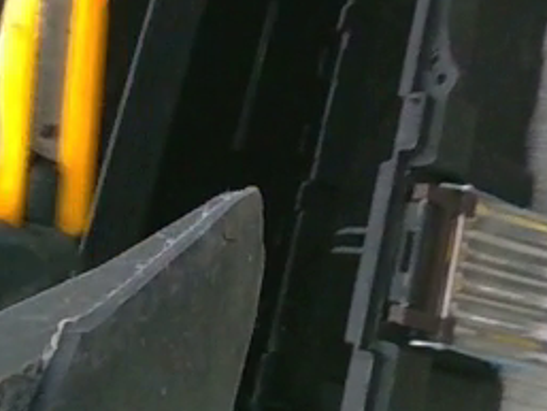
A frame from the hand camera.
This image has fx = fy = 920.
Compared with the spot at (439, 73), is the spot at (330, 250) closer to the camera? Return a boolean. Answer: False
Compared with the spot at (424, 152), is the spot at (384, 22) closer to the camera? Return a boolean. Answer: False
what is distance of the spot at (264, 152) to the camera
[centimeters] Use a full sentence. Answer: The spot at (264, 152) has a depth from the camera of 55.3 cm.
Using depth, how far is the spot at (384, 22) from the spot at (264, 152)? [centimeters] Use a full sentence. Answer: The actual distance between the spot at (384, 22) and the spot at (264, 152) is close to 10.6 cm.
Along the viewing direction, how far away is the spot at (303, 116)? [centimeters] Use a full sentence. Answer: Along the camera's viewing axis, the spot at (303, 116) is 56.7 cm out.
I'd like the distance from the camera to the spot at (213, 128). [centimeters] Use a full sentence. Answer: Looking through the camera, the spot at (213, 128) is about 52.1 cm away.
